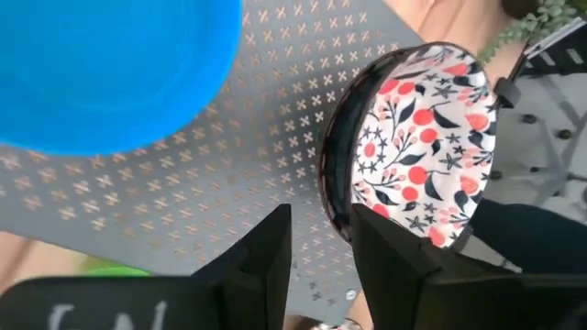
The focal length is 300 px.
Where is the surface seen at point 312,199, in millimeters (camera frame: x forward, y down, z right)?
(217, 23, 12)

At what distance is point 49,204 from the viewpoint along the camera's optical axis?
0.514 ft

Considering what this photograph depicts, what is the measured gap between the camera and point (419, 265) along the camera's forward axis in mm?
63

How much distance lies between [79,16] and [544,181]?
2.37 meters

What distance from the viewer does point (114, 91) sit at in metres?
0.13

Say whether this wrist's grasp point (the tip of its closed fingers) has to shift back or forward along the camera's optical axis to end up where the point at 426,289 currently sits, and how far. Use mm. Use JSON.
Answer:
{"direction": "back", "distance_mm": 53}

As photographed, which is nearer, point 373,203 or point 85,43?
point 85,43

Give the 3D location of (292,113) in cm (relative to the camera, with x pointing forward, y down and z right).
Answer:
(19.4, -3.6, -0.3)

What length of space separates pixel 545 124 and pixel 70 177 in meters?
2.36

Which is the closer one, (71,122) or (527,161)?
(71,122)

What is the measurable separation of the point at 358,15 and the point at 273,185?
124mm

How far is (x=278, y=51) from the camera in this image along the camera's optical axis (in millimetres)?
176

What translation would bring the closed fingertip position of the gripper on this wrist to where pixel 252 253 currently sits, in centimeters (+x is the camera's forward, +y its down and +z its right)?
(-4.2, 0.1, -2.0)

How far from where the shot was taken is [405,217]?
0.20 meters

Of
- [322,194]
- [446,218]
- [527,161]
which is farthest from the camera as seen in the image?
[527,161]

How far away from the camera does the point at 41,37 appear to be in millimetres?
118

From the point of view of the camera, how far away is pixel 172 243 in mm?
183

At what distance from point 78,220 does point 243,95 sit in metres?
0.12

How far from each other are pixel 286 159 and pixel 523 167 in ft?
7.17

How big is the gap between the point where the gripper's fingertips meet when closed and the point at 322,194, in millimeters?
40

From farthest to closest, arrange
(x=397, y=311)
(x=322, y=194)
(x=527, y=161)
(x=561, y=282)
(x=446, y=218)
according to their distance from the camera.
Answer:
(x=527, y=161), (x=446, y=218), (x=322, y=194), (x=397, y=311), (x=561, y=282)

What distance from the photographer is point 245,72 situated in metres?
0.17

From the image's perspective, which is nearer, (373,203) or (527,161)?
(373,203)

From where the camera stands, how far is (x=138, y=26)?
142 millimetres

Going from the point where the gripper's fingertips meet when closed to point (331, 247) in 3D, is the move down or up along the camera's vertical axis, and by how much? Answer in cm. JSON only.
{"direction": "down", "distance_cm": 4.2}

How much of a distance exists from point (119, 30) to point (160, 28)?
0.74 inches

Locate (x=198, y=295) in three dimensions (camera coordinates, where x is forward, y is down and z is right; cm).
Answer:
(3.4, 1.5, -1.1)
